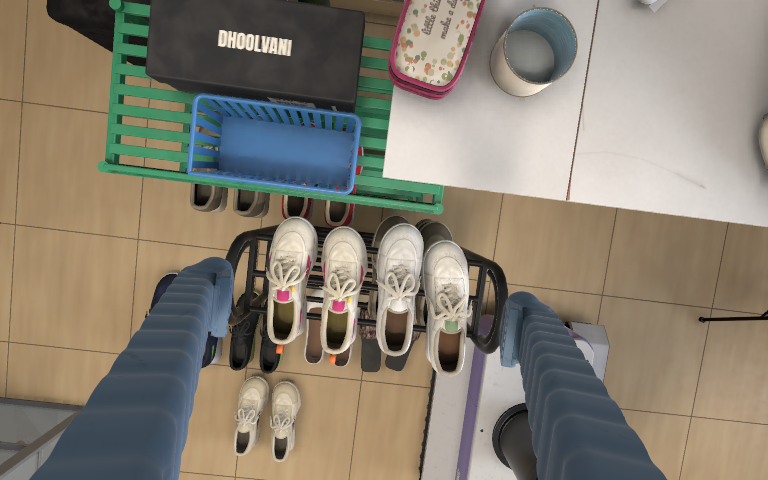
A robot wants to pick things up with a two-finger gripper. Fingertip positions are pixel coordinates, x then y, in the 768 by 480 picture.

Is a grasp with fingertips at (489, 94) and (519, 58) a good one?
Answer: Yes

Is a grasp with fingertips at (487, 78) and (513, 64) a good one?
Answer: Yes

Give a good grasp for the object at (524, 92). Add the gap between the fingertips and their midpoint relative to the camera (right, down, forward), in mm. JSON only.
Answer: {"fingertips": [[492, 90], [519, 68]], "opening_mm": 42, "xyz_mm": [147, -193, 504]}

